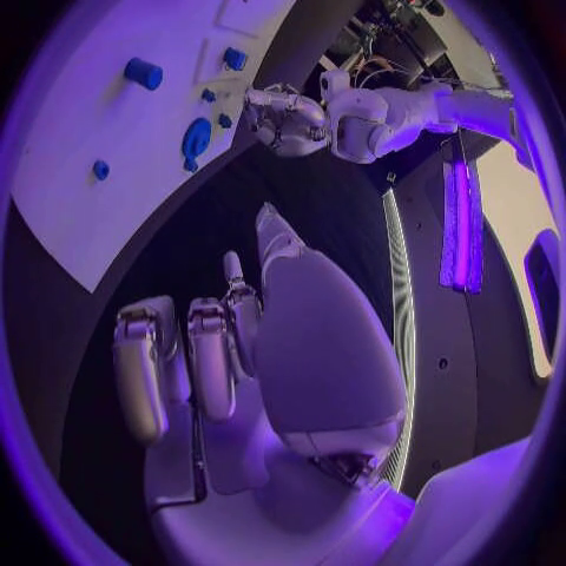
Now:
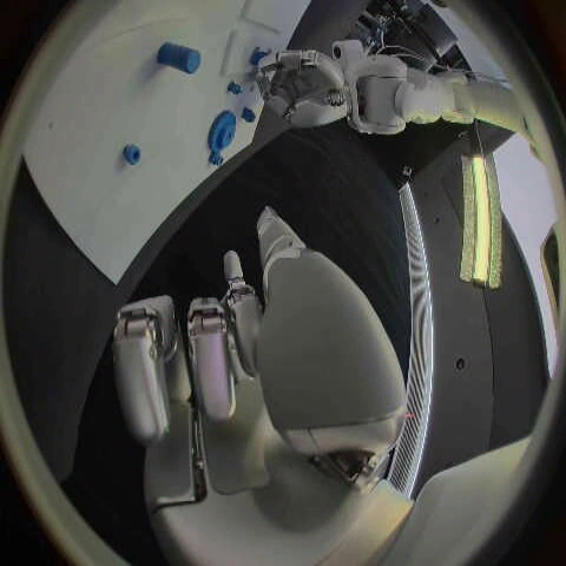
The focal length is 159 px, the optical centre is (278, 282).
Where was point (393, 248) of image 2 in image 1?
[375, 253]
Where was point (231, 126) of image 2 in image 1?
[206, 133]
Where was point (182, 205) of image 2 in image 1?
[156, 214]
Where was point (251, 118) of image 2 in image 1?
[228, 124]
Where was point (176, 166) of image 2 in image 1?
[147, 177]
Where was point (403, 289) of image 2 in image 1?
[386, 293]
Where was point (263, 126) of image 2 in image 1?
[242, 132]
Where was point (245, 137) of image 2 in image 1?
[222, 143]
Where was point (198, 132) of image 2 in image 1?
[170, 141]
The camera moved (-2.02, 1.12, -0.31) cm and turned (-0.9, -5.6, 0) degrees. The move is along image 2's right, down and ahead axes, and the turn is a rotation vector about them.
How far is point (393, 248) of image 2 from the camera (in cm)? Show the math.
Match in image 1: (375, 253)
Lens distortion: too large to triangulate
Depth by eye ~ 130.1 cm
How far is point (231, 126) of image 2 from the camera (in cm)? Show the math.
Match in image 1: (206, 133)
Lens distortion: too large to triangulate
Depth by eye ~ 20.7 cm
